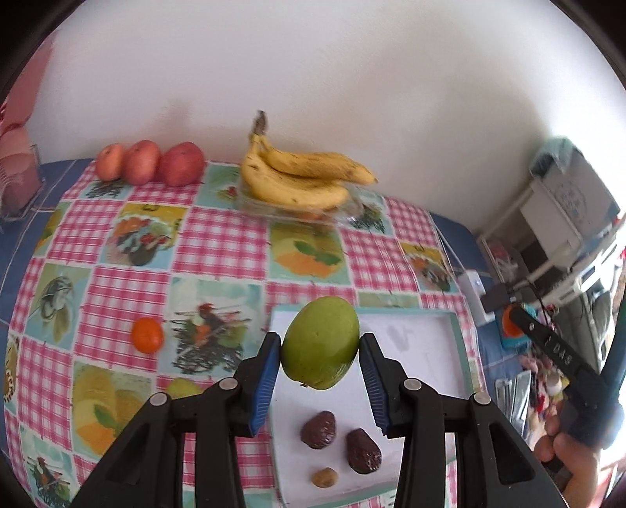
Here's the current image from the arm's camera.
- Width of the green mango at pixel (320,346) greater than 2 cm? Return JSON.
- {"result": true}
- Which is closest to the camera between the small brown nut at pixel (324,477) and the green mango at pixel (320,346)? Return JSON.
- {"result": "green mango"}
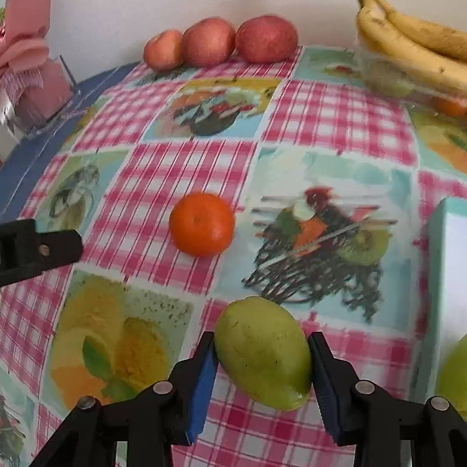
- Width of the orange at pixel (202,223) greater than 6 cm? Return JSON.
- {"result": false}
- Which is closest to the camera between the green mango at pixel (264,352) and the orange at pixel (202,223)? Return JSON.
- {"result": "green mango"}
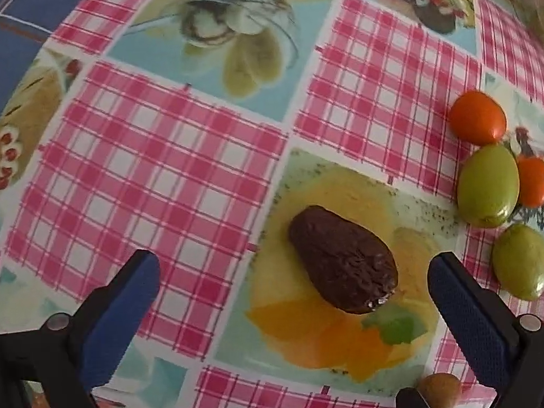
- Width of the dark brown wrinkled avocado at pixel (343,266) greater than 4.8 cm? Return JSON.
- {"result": false}
